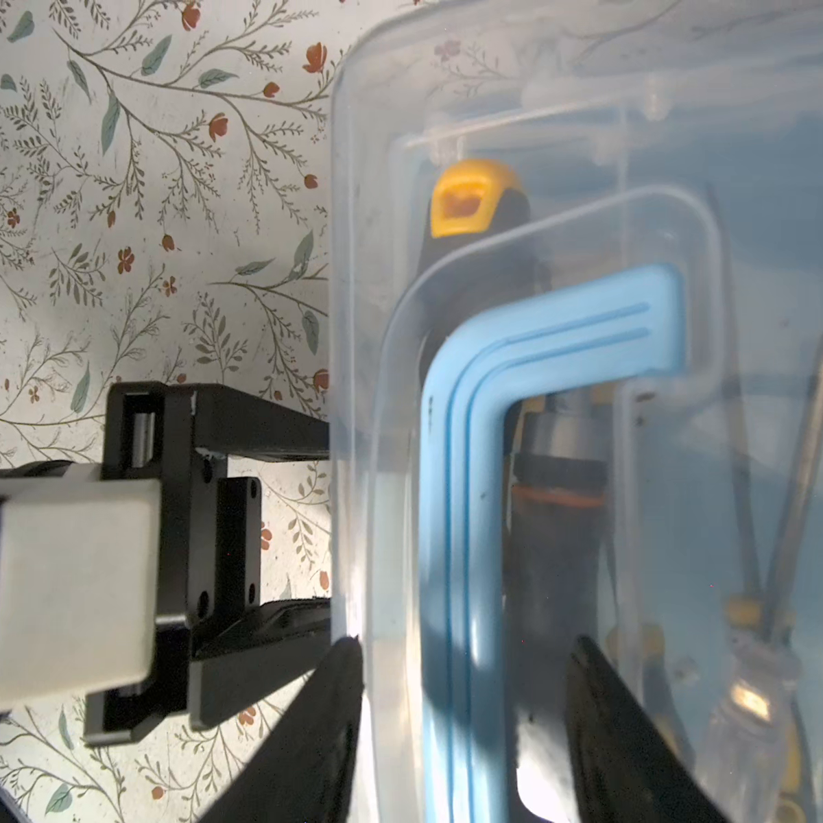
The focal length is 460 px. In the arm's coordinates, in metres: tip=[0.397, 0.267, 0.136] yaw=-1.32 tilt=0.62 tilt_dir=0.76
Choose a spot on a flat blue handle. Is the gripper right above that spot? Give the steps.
Flat blue handle: pixel (466, 427)
Spot straight below the gripper: (460, 665)
Offset right in the image ≈ 0.001 m
Offset up in the image ≈ 0.046 m
Image right, in the arm's axes = (cos(yaw), sin(yaw)) = (cos(-1.32), sin(-1.32)) = (0.248, -0.969)
Image up, in the arm's axes = (-sin(yaw), cos(yaw)) = (0.969, 0.248)
Move = offset right * image right + offset up * image up = 0.001 * (0.248, -0.969) + 0.046 * (0.969, 0.248) = (0.045, 0.010) m
Target = tip + move = (0.397, 0.267) + (0.045, 0.010) = (0.442, 0.277) m
Distance to move = sqrt(0.045^2 + 0.010^2) = 0.046 m
Lined up (within 0.02 m)? 0.046 >= 0.02, so no
